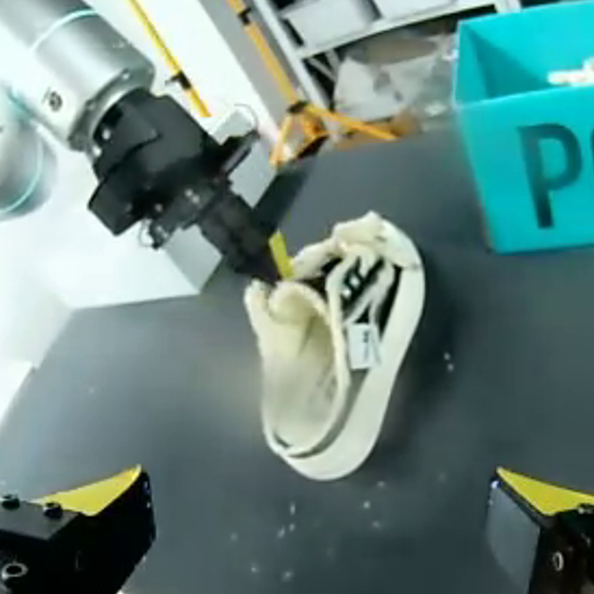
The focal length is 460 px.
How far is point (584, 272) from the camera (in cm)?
35.2
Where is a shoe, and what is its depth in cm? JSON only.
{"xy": [337, 324], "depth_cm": 33.4}
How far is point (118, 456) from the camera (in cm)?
46.8
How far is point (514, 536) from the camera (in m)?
0.095
